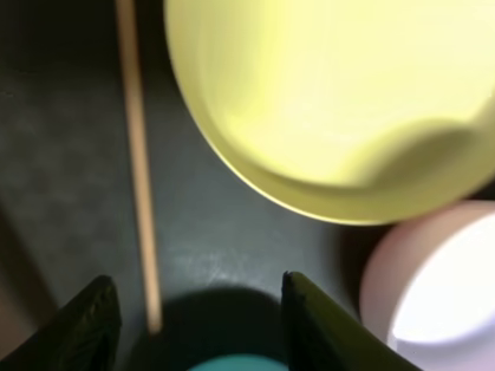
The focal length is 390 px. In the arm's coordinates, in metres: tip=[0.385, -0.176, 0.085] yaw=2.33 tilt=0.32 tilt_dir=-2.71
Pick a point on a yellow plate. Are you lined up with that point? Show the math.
Yellow plate: pixel (369, 57)
Going straight down, the gripper lands at: (169, 200)
Gap right in the image ≈ 0.094 m
Gap up in the image ≈ 0.069 m
Image right, in the arm's axes = (cos(yaw), sin(yaw)) = (cos(2.33), sin(2.33)) = (-0.688, 0.725)
Image up, in the arm's axes = (-sin(yaw), cos(yaw)) = (-0.725, -0.688)
Move = gap right × image right + gap up × image up = 0.094 × (-0.688, 0.725) + 0.069 × (-0.725, -0.688) = (-0.115, 0.021) m
New position = tip + move = (0.385, -0.176) + (-0.115, 0.021) = (0.270, -0.155) m
Distance to move = √((-0.115)² + 0.021²) = 0.117 m
Lined up (within 0.02 m)? 0.117 ≥ 0.02, so no
